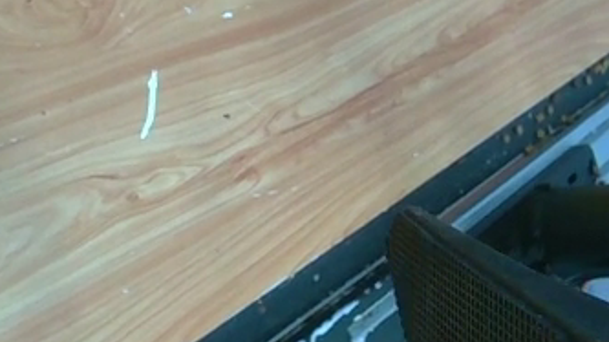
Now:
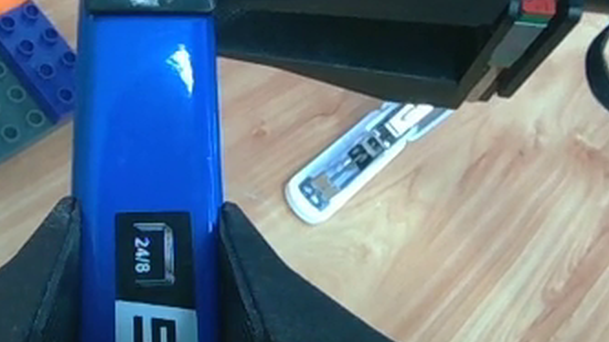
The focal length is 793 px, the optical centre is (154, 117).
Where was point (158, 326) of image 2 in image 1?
moved
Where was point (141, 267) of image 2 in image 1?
moved
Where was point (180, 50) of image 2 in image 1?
out of view
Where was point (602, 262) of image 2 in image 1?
[495, 33]
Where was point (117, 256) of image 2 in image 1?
moved
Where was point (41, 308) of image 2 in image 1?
on the gripper
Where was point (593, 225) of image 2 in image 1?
[499, 0]
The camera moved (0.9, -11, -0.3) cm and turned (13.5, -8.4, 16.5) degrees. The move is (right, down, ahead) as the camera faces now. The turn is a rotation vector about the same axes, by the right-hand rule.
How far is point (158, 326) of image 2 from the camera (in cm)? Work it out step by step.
In image 1: it moved, so can't triangulate
Depth by eye ≈ 12.1 cm
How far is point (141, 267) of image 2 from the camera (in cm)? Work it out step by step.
In image 1: it moved, so can't triangulate
Depth by eye ≈ 12.6 cm
